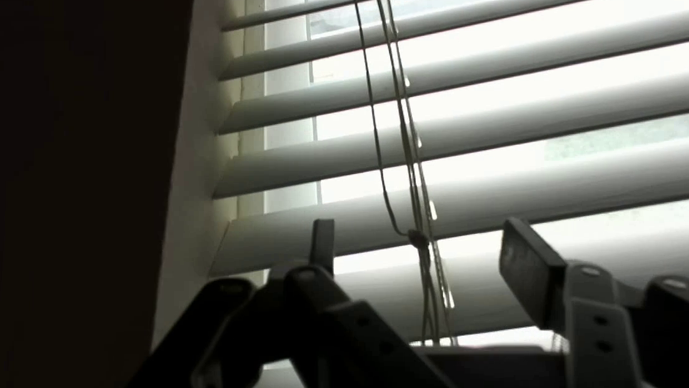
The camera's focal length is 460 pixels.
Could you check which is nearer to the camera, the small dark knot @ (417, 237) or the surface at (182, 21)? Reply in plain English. The small dark knot @ (417, 237), I think.
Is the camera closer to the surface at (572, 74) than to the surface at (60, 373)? no
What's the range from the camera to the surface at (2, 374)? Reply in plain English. It's roughly 17.7 centimetres from the lens.
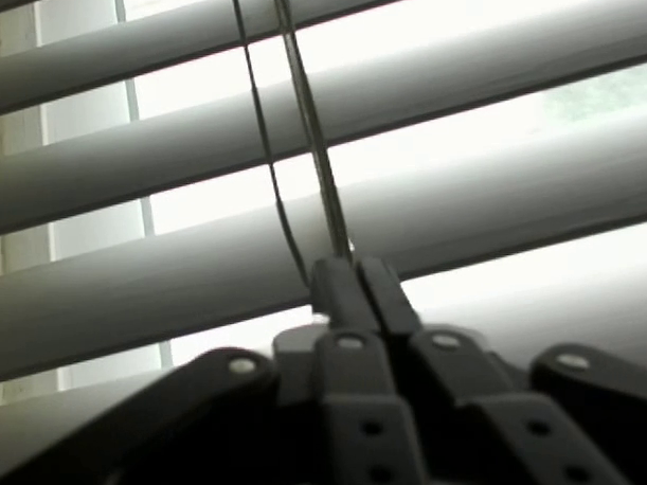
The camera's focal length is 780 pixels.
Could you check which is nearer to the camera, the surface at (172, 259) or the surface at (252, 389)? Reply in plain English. The surface at (252, 389), I think.
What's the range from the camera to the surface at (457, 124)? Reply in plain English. It's roughly 23.3 centimetres from the lens.
